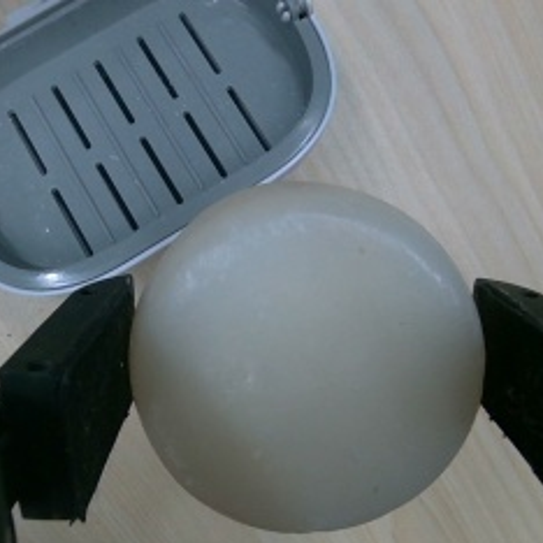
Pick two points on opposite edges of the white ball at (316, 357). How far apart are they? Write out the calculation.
Real size ≈ 5.7 cm
Endpoints: (131, 357), (483, 357)
Size in the image = 483 - 131 = 352 px
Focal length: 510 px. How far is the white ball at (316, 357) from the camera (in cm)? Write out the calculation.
Distance = focal length * real size / size in the image = 510 * 5.7 / 352 = 8.3 cm
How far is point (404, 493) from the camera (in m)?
0.080
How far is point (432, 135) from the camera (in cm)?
21.4
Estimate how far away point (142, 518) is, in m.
0.221
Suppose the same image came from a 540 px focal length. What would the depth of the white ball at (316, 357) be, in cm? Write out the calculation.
Distance = focal length * real size / size in the image = 540 * 5.7 / 352 = 8.7 cm
